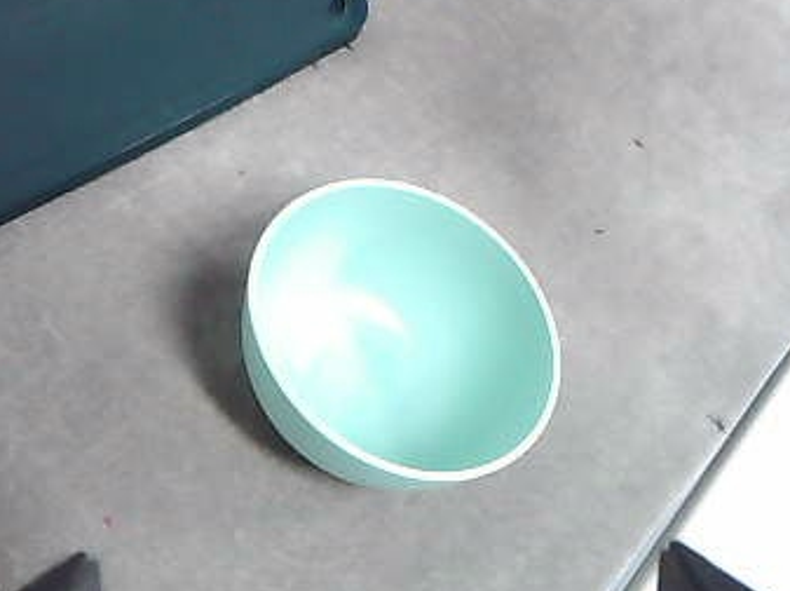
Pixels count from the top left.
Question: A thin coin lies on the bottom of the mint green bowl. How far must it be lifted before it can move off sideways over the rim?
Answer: 56 mm

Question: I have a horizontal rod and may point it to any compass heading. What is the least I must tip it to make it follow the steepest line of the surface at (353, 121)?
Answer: 0°

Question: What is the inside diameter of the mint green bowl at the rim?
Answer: 114 mm

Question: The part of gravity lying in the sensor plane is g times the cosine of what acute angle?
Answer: 51°

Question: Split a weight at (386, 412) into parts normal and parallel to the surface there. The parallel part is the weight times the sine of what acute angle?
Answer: 17°

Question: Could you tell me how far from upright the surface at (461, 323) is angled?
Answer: 36°

